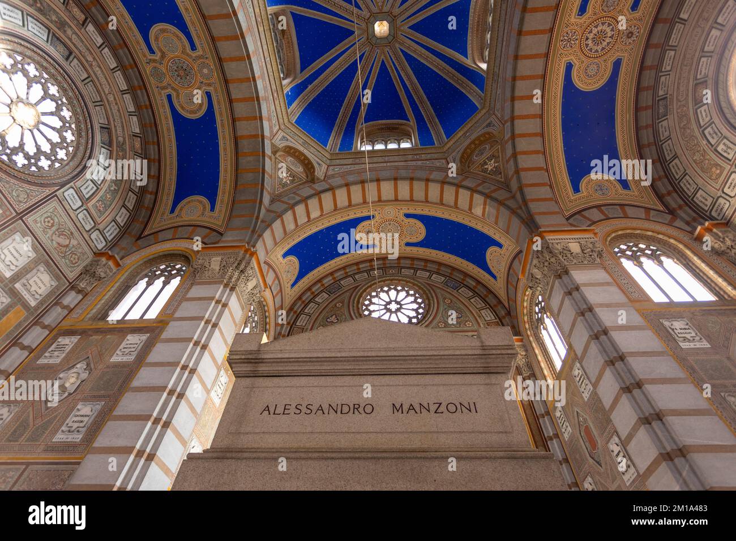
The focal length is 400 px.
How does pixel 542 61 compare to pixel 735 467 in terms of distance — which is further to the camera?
pixel 542 61

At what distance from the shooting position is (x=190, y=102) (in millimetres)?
9688

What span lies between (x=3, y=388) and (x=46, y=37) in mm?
6652

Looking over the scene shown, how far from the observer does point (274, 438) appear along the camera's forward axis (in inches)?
106

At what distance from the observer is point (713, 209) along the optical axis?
8109 mm

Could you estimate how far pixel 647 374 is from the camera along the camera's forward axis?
5.77 m

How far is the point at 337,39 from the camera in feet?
42.3

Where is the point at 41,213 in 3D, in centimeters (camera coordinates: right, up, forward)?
(-620, 109, 755)

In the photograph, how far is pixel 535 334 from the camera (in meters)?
9.77

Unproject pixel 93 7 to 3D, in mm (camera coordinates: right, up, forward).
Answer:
(-5808, 5557, 8391)

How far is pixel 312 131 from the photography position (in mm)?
12102

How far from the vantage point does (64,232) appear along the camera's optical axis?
315 inches

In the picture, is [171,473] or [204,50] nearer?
[171,473]

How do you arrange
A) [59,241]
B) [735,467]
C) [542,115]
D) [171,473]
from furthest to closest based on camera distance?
1. [542,115]
2. [59,241]
3. [171,473]
4. [735,467]

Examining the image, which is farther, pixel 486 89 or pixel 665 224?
pixel 486 89

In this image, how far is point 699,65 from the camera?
8211 millimetres

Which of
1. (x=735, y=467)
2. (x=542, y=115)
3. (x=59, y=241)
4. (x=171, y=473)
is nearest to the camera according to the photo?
(x=735, y=467)

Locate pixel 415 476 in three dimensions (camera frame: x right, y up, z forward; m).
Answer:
(0.27, -1.18, 2.28)

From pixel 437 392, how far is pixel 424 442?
44cm

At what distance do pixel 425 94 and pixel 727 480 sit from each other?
12035 millimetres

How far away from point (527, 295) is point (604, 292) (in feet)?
9.48

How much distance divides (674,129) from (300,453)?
34.3 ft

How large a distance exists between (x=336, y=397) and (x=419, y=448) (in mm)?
782
